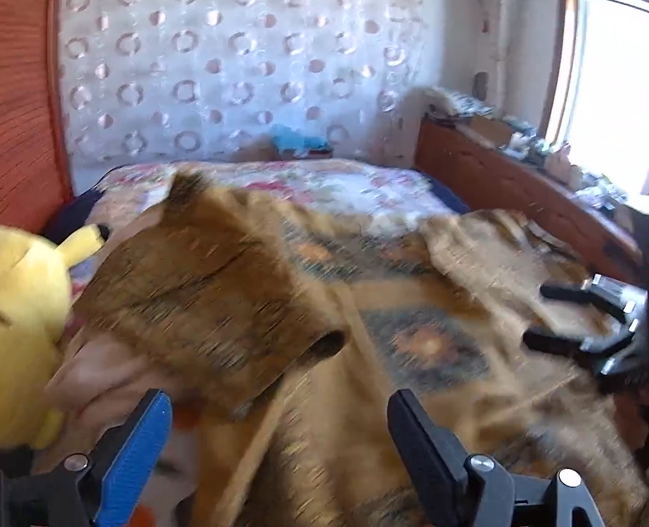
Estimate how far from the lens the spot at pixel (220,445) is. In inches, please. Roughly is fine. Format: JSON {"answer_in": 6}
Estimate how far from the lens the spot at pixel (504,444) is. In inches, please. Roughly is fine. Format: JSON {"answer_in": 8}
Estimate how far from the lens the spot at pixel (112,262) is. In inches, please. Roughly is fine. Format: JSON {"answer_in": 9}
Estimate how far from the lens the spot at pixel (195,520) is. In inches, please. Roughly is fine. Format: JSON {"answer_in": 5}
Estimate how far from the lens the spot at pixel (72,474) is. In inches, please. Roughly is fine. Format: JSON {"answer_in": 2}
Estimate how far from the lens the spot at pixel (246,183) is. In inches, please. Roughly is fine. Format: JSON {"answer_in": 47}
